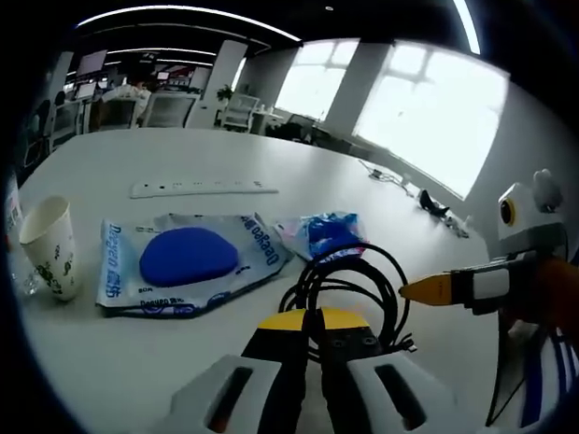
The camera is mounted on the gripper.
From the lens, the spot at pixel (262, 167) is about 52 centimeters away.
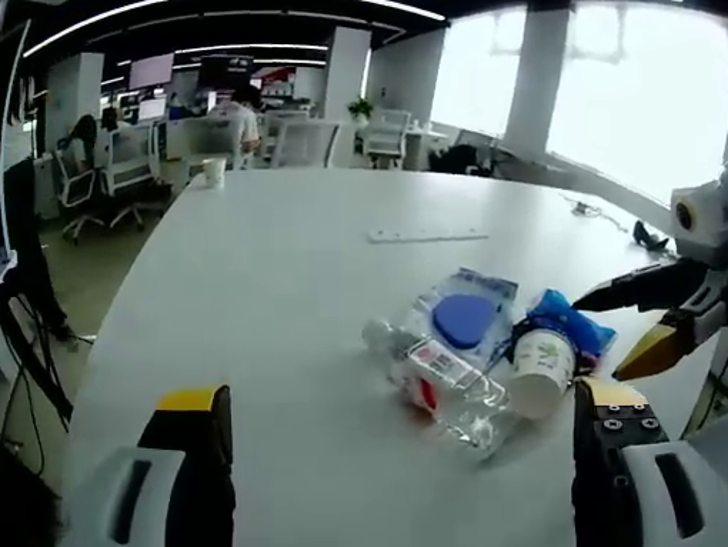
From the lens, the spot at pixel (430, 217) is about 71 centimeters away.
